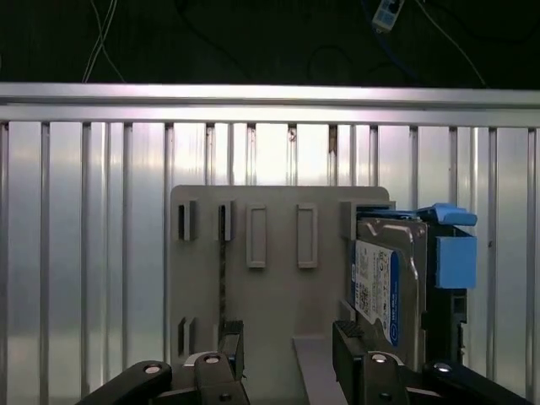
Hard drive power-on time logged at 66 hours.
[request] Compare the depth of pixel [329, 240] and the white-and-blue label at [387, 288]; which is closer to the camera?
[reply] The white-and-blue label at [387, 288] is closer to the camera.
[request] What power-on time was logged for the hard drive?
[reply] The hard drive's logged power-on time is 66 hours.
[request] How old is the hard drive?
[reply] Can't tell from the photo.
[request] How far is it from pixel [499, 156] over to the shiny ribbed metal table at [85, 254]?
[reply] approx 41.6 centimetres
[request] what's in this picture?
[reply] A robot gripper over a grey slotted plate holding a hard drive, on a ribbed metal surface.
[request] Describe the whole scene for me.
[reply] A black two-fingered gripper reaches in from the bottom edge over a grey plastic plate with raised slots. A hard drive with a blue plastic piece beside it stands at the plate's right side. Everything sits on a shiny ribbed metal surface, with a dark area and some cables beyond it.
